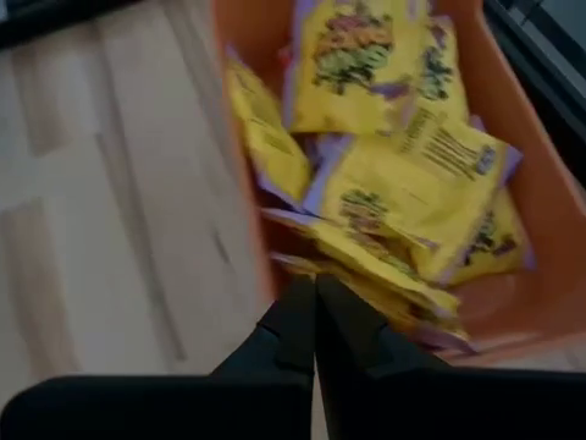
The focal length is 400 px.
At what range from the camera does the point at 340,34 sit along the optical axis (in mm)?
188

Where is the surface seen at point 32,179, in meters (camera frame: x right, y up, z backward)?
(-0.165, 0.026, -0.237)

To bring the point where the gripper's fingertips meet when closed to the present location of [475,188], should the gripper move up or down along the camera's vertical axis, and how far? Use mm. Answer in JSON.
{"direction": "up", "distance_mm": 34}

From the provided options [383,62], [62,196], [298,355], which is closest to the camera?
[298,355]

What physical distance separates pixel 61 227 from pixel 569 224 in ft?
0.871

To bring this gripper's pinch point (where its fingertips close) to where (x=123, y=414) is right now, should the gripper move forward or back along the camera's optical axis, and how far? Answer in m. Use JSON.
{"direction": "back", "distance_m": 0.074}

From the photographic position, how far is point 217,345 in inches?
7.98

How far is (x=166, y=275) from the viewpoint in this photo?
216 millimetres

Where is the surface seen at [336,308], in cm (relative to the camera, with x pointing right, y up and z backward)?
(0.9, -1.8, -8.2)

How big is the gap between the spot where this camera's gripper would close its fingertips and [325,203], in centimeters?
7.7

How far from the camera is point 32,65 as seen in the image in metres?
0.271

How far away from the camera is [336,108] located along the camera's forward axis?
0.187m

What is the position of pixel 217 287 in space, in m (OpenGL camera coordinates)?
(-0.041, -0.037, -0.214)

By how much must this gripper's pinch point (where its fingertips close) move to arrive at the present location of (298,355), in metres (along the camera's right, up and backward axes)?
(-0.002, -0.002, 0.046)

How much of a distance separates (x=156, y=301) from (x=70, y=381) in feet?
0.612

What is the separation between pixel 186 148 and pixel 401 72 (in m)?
0.135

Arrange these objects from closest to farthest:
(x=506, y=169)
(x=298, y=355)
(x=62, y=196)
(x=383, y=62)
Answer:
(x=298, y=355) < (x=383, y=62) < (x=506, y=169) < (x=62, y=196)

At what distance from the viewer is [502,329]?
0.199m

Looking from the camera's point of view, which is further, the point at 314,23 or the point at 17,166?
the point at 17,166

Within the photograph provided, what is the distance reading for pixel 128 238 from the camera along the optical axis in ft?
0.733

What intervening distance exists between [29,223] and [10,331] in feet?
0.209

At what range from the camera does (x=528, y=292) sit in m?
0.205

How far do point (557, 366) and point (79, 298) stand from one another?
0.248m

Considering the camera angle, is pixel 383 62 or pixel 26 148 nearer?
pixel 383 62

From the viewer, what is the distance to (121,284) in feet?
0.701

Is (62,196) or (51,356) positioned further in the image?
(62,196)

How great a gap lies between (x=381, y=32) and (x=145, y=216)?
158mm
